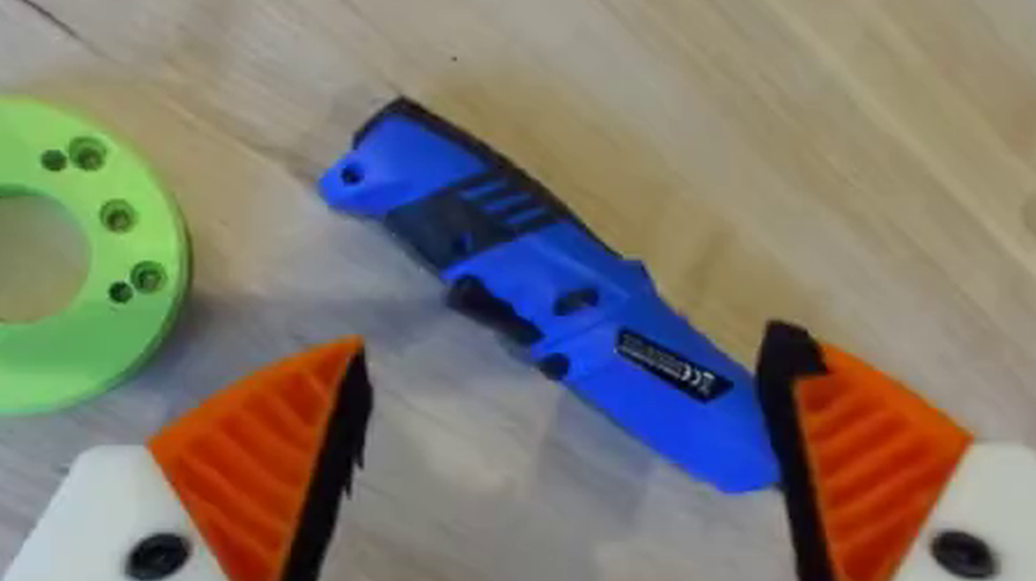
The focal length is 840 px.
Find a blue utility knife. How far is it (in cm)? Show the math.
Position in the image: (538, 280)
Edges: (528, 355), (613, 249)
Size in the image = sqrt((613 - 528)^2 + (355 - 249)^2) = 136 px
Physical size ≈ 4.8 cm
Depth = focal length * physical size / size in the image = 840 * 4.8 / 136 = 29.6 cm
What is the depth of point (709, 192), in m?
0.36
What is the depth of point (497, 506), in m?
0.32
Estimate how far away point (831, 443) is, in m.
0.14
